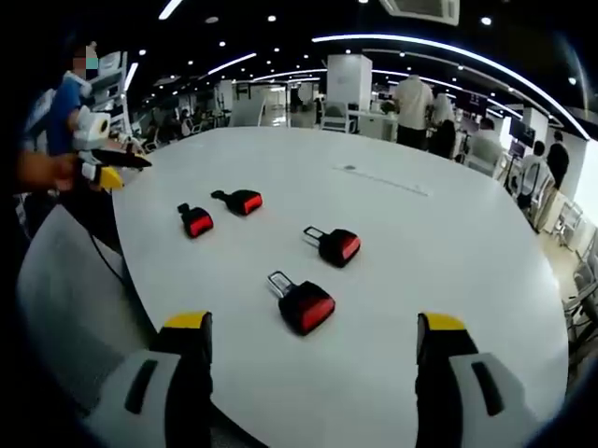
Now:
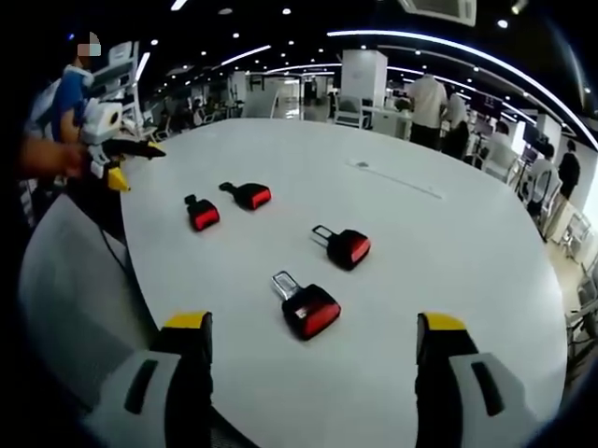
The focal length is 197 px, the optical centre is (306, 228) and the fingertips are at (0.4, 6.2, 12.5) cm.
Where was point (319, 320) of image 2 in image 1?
[314, 315]
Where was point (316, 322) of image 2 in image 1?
[312, 317]
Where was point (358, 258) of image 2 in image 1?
[349, 255]
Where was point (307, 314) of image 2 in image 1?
[303, 310]
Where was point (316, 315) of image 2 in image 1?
[311, 311]
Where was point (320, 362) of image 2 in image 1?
[318, 358]
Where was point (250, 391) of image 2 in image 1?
[251, 389]
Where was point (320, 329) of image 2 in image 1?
[316, 323]
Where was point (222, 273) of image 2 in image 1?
[218, 276]
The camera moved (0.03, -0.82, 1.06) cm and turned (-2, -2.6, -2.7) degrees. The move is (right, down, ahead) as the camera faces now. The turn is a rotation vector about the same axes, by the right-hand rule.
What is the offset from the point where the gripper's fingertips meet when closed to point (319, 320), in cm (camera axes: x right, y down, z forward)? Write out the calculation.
Match in image 1: (314, 315)
Lens distortion: too large to triangulate
Depth: about 18.0 cm
Right of the camera: about 1.2 cm
Down from the camera: about 9.2 cm
From the fingertips = (right, down, depth) - fingertips = (1.2, 9.2, 18.0) - (0.4, 6.2, 12.5) = (0.8, 3.0, 5.5) cm
Is that point where the fingertips would close? no
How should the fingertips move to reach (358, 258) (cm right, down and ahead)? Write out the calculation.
Match in image 1: (349, 255)
Lens distortion: small
Corrected for the turn = (349, 255) rotated by (2, 2.6, 2.7) degrees = (357, 250)
Parallax in y = 250 - 258 = -8 px, too small to triangulate
Depth: about 25.0 cm
Right of the camera: about 6.8 cm
Down from the camera: about 3.9 cm
From the fingertips = (right, down, depth) - fingertips = (6.8, 3.9, 25.0) - (0.4, 6.2, 12.5) = (6.4, -2.3, 12.5) cm
Is that point where the fingertips would close? no
